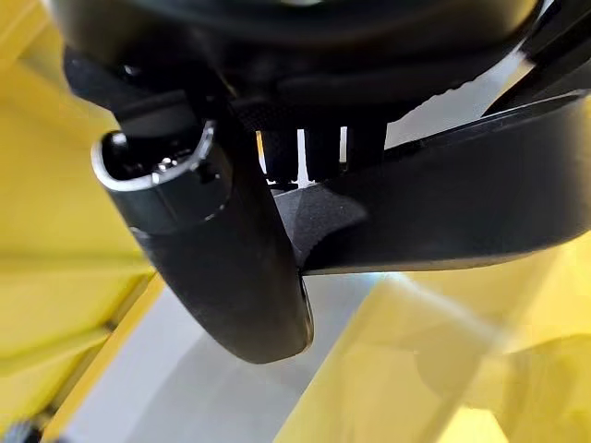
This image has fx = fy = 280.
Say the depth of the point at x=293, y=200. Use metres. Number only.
0.103
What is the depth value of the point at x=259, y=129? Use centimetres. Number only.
8.1
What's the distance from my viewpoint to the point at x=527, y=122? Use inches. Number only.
2.6
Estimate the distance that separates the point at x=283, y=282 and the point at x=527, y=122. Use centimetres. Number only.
7.2
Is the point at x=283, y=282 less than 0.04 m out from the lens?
No.
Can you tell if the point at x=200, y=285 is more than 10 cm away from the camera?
No.
